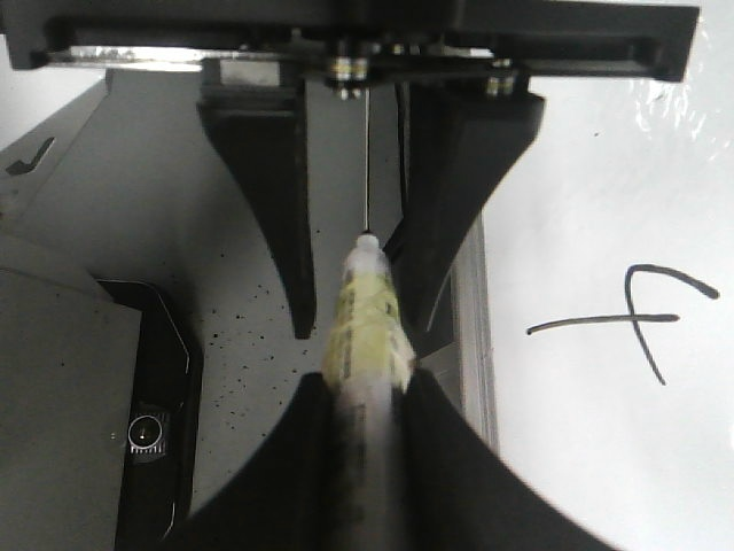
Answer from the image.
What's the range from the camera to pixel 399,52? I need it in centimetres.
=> Around 12.9 centimetres.
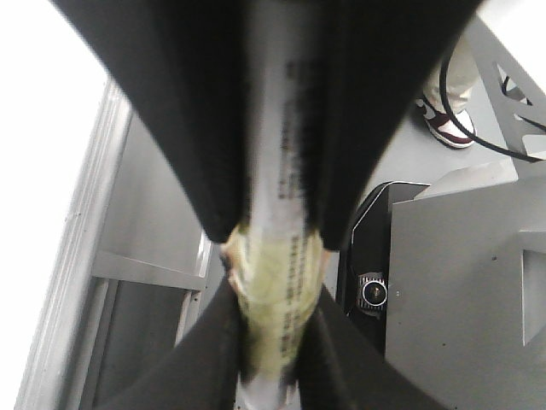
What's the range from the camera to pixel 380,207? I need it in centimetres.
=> Around 93.4 centimetres.
